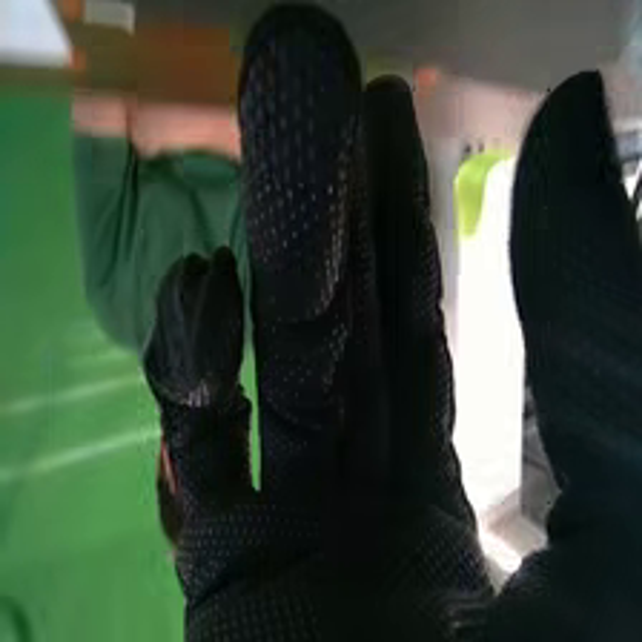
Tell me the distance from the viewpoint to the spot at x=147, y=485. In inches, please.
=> Roughly 48.2 in
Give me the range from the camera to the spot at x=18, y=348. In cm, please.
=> Roughly 100.4 cm
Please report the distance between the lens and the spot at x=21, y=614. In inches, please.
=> Roughly 42.7 in
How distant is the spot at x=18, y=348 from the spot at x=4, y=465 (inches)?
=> Roughly 8.6 in
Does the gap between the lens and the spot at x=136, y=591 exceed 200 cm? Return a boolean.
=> False
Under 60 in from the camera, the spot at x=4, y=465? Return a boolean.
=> True
